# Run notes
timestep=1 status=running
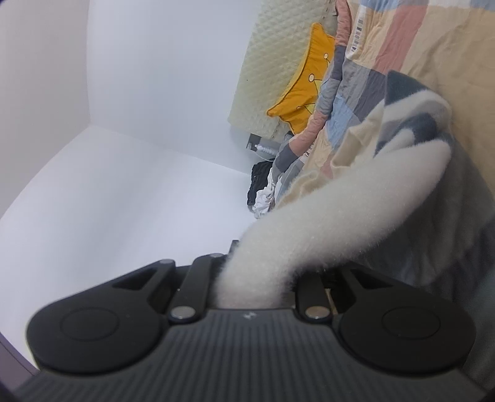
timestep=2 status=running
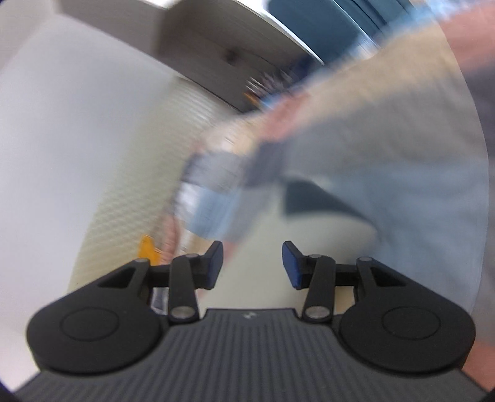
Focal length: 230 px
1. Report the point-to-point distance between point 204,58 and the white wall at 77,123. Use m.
Approximately 0.99 meters.
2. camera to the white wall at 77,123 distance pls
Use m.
It's about 1.14 meters away.
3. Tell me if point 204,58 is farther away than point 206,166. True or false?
true
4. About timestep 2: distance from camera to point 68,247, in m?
Roughly 1.09 meters from the viewpoint.
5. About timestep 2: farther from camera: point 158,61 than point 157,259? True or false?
true
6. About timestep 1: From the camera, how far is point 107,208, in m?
1.50 meters, roughly.
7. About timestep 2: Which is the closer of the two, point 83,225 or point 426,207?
I'd say point 426,207.
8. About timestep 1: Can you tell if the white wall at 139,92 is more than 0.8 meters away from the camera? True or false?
true
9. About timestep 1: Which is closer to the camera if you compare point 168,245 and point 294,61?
Pretty sure it's point 294,61.
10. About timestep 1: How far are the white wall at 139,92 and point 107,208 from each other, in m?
1.05 meters
